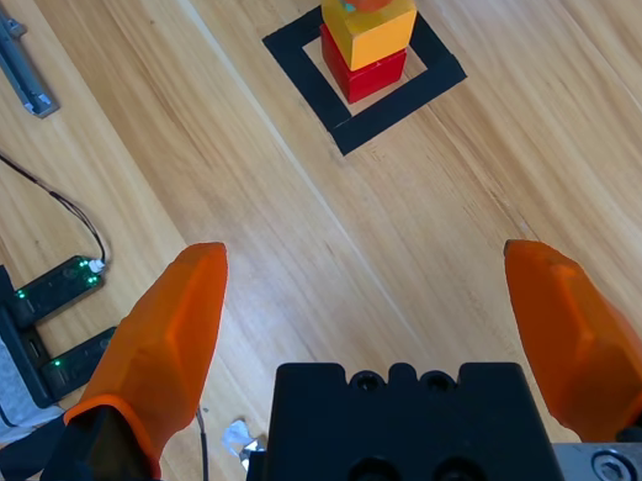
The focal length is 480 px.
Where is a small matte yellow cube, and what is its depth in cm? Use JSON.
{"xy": [367, 38], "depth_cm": 26.0}
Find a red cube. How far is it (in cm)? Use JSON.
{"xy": [356, 84], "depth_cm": 30.6}
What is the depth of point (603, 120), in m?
0.328
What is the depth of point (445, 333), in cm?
31.1
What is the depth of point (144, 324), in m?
0.098
